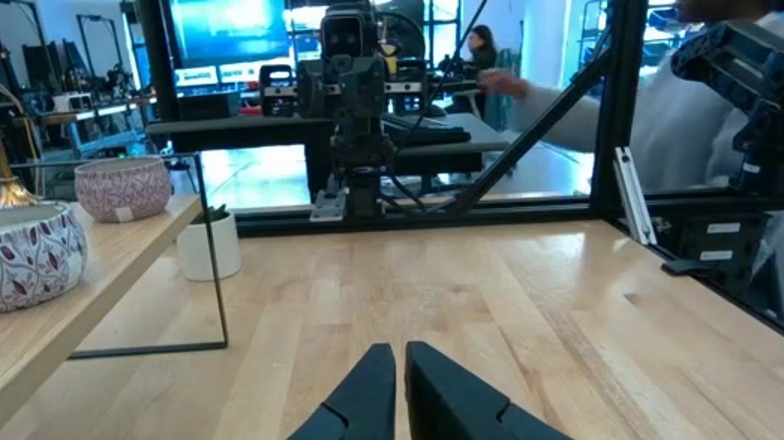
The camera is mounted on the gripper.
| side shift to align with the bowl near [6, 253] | Left by 15 cm |
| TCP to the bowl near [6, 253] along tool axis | 9 cm |
